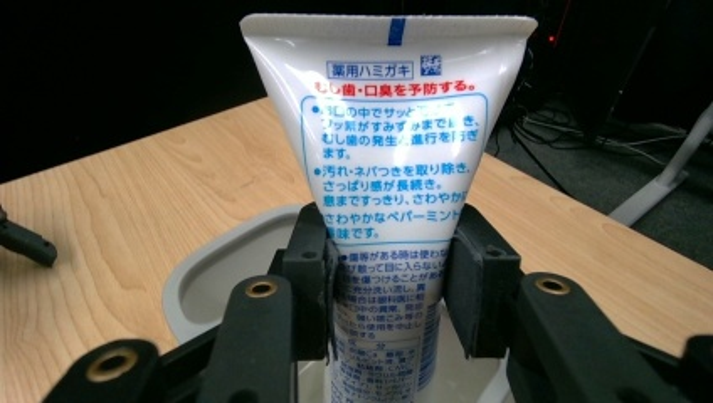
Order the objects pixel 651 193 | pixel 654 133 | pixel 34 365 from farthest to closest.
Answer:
1. pixel 654 133
2. pixel 651 193
3. pixel 34 365

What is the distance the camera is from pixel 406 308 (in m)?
0.086

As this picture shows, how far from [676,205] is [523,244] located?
1442 millimetres

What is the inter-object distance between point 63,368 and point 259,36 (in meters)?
0.263

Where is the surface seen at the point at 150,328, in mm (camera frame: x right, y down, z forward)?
(-140, 87, 248)

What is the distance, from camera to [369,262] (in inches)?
3.25

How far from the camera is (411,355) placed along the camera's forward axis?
9.0 centimetres

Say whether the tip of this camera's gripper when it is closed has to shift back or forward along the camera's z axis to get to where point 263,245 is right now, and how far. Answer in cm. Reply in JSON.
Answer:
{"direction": "forward", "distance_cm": 5.5}

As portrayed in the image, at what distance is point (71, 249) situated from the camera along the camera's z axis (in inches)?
11.86

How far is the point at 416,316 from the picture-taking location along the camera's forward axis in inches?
3.42

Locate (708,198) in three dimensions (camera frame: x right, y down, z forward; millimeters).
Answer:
(1299, -8, 1338)

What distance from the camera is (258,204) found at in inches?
13.47

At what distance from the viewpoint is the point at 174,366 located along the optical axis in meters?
0.060

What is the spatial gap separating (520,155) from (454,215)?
65.23 inches

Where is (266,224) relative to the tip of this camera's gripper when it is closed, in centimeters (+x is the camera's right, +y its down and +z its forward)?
(-4.9, 0.4, 5.3)

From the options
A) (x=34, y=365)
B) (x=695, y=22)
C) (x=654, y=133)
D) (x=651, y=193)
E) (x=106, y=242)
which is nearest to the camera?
(x=34, y=365)

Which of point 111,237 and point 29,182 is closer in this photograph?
point 111,237

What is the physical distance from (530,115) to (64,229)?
1931mm

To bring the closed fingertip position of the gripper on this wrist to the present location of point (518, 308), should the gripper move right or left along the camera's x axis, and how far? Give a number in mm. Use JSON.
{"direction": "right", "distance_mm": 22}

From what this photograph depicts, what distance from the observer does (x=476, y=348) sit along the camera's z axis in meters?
0.077

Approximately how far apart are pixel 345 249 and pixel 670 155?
1.987 meters

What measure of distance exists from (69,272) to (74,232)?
4.9 centimetres

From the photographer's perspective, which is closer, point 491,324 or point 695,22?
point 491,324

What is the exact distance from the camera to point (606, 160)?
1.536 m

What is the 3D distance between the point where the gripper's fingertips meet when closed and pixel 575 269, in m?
0.239

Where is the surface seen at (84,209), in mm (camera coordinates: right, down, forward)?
(-253, 7, 338)

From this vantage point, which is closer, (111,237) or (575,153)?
(111,237)
